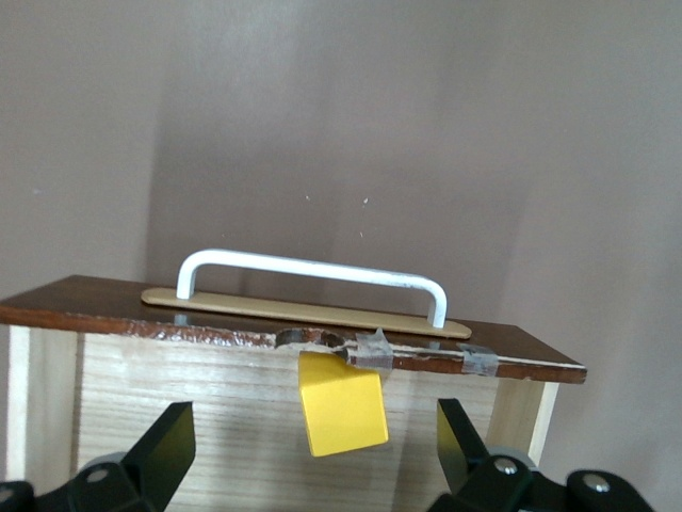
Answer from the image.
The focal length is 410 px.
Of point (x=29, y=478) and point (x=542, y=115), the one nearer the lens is point (x=29, y=478).
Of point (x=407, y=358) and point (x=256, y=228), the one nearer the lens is point (x=407, y=358).
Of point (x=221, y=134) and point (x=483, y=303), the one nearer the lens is point (x=221, y=134).
